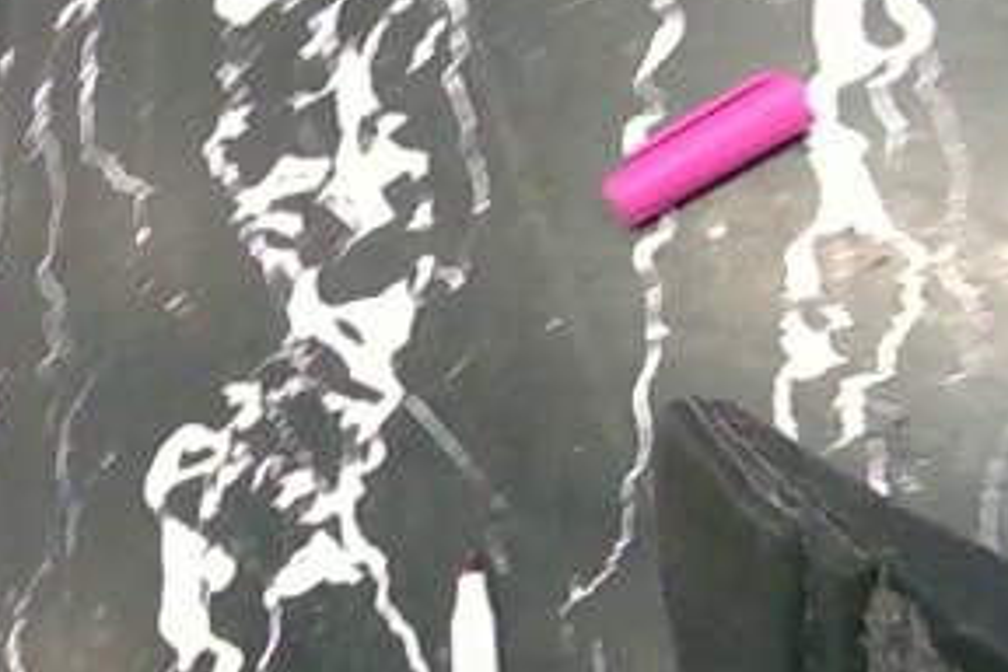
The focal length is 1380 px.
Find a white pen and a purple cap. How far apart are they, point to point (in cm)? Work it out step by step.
White pen: at (474, 656), depth: about 27.1 cm
Purple cap: at (747, 124), depth: about 25.9 cm
Offset in the image plane: about 11.5 cm
Depth offset = 27.1 - 25.9 = 1.2 cm
Total distance = sqrt(offset in the image plane^2 + depth offset^2) = sqrt(11.5^2 + 1.2^2) = 11.6 cm
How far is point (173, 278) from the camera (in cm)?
31.0
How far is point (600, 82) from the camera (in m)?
0.280
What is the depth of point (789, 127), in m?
0.258
